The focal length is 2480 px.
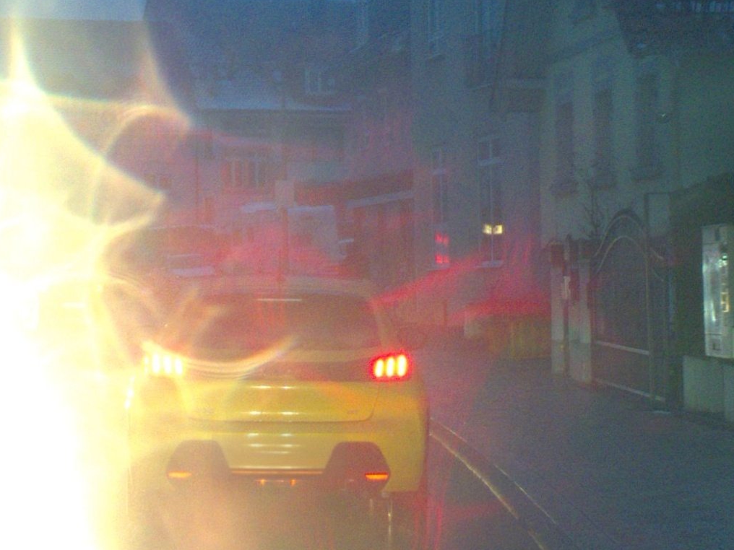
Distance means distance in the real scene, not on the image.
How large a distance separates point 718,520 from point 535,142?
3042 cm

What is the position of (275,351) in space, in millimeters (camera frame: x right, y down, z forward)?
(-485, 405, 13106)

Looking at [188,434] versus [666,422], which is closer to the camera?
[188,434]

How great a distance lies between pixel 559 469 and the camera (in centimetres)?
1747

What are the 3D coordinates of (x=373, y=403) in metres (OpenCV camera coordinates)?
(0.04, 0.68, 13.11)

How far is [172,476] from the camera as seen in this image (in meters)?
13.1

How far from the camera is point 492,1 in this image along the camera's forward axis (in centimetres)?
4699

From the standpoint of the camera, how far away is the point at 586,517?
14571mm

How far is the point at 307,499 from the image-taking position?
1301 centimetres

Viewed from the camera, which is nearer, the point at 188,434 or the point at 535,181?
the point at 188,434

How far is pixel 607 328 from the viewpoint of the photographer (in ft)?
89.8

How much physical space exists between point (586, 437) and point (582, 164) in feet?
53.2

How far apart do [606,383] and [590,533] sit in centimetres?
1372

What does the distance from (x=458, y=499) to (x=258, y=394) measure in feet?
3.91

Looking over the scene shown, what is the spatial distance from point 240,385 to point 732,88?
57.8 feet

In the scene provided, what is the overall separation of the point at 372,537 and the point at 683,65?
18234 millimetres

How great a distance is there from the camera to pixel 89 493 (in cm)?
1297

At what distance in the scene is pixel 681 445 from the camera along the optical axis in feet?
62.2

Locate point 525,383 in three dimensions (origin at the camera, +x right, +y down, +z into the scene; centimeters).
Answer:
(179, 122, 2790)

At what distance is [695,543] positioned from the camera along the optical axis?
12985 mm

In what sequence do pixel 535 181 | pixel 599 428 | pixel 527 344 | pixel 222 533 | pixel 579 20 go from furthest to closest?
pixel 535 181
pixel 579 20
pixel 527 344
pixel 599 428
pixel 222 533

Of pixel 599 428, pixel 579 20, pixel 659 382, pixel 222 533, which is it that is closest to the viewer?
pixel 222 533
